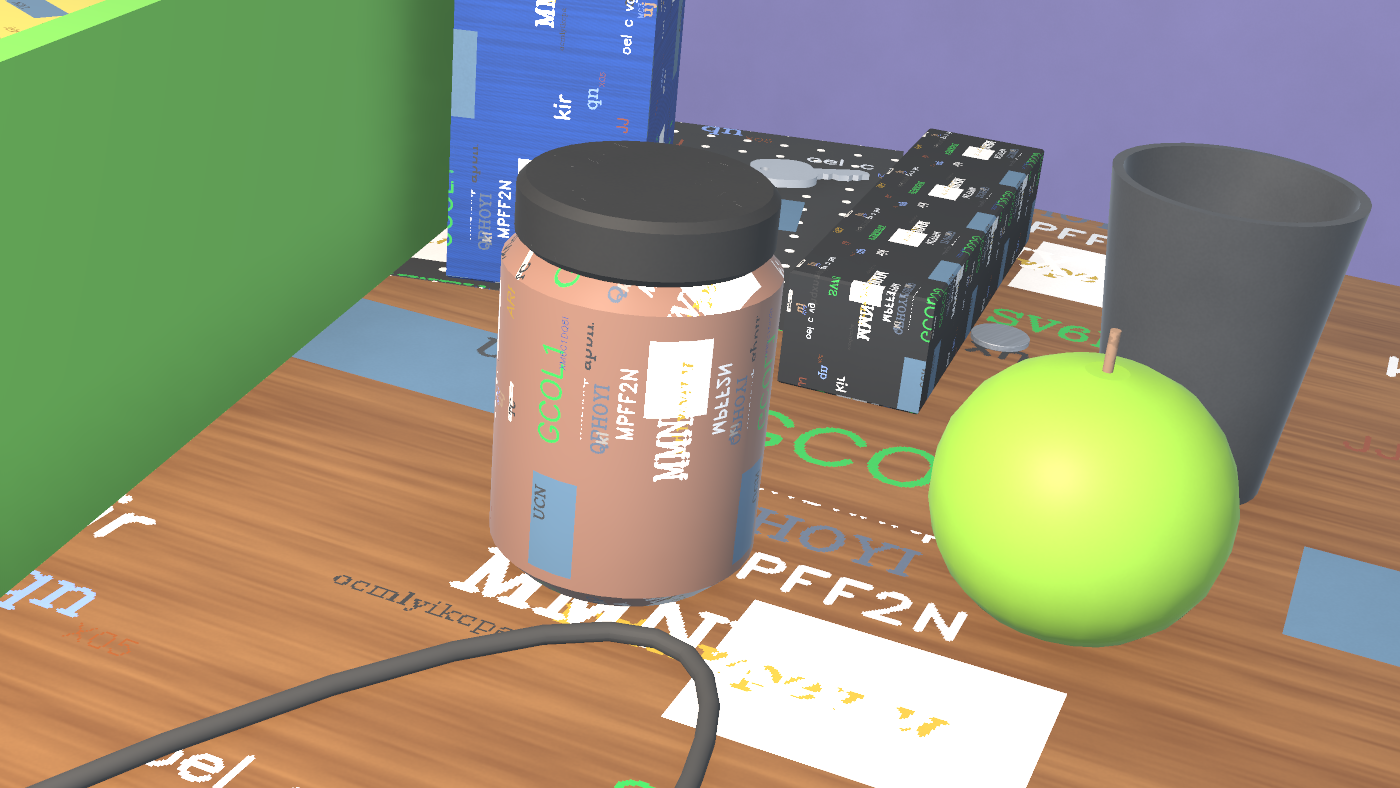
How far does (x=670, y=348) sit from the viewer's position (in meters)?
0.392

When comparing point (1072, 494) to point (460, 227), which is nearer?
point (1072, 494)

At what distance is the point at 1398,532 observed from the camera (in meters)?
0.496

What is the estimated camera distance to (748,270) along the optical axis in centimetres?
39.8

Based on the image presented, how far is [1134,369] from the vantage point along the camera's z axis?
1.363ft

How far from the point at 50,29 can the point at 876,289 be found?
0.240 meters

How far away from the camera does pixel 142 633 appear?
1.308 ft

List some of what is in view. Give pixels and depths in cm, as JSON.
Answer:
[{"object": "coin", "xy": [1000, 337], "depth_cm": 59.3}, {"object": "jar", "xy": [634, 369], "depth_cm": 39.3}]

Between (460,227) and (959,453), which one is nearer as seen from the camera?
(959,453)

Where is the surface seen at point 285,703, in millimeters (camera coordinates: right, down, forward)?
(-86, 64, 374)

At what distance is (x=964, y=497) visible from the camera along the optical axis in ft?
1.336

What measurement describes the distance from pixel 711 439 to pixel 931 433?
13.6cm

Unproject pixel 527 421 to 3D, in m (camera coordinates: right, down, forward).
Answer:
(-0.039, 0.006, 0.410)

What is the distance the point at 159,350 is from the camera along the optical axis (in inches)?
17.95

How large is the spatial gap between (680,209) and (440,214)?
25.9cm

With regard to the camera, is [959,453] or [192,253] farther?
[192,253]

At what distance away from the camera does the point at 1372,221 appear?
981 millimetres

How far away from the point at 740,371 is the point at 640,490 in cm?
3.5
